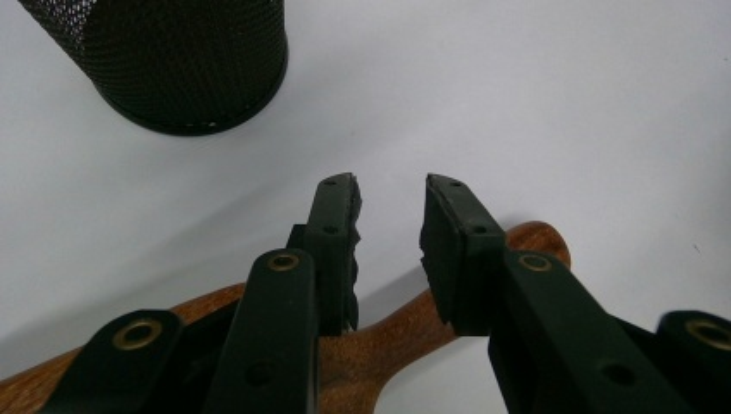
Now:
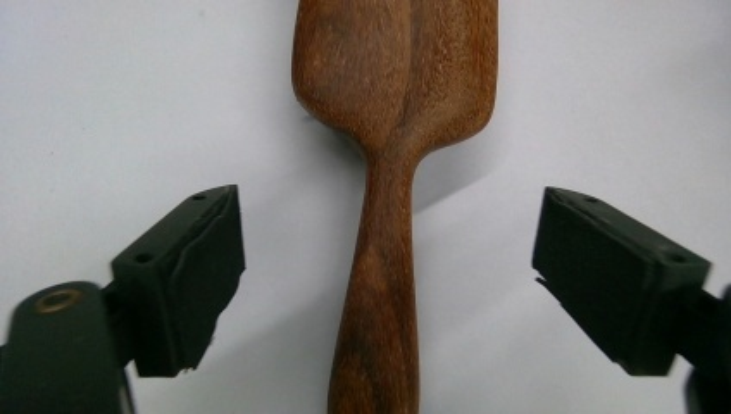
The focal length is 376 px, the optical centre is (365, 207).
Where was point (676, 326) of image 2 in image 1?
on the gripper
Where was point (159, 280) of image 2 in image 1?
on the gripper
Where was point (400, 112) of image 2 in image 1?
out of view
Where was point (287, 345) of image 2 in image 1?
out of view
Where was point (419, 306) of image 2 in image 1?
out of view
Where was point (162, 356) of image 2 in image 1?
on the gripper
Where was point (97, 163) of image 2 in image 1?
out of view
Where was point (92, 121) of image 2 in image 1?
out of view
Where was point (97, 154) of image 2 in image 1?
out of view
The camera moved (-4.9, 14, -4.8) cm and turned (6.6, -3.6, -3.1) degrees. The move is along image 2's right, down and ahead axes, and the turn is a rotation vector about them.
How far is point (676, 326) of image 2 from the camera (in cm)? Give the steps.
Same point in image 1: it moves with the camera, so can't triangulate
Depth by eye ≈ 6.8 cm
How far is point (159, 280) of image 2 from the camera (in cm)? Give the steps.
Same point in image 1: it moves with the camera, so can't triangulate
Depth by eye ≈ 6.5 cm
